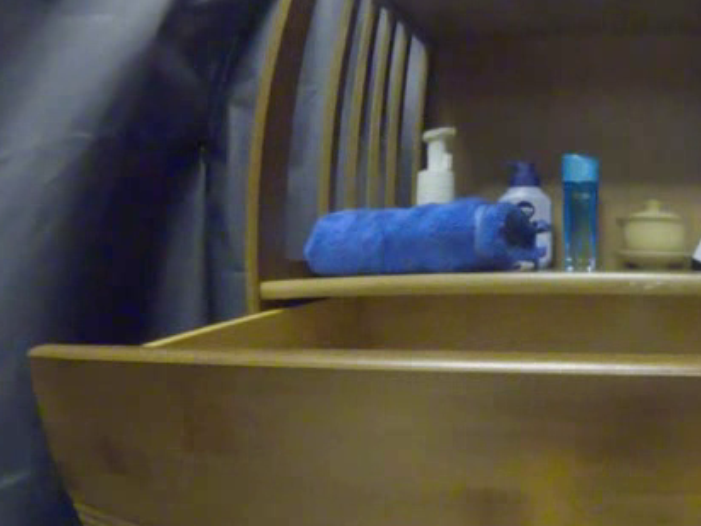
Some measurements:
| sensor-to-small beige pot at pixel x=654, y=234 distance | 50.3 centimetres |
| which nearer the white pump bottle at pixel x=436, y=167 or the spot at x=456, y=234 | the spot at x=456, y=234 |
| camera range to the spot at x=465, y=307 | 39.8 centimetres |
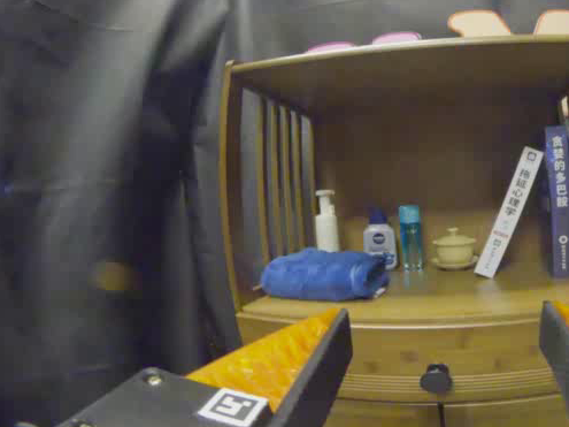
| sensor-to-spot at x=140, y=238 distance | 84.9 centimetres |
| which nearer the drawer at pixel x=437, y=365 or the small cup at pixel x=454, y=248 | the drawer |
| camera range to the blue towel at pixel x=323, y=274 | 52.7 centimetres |
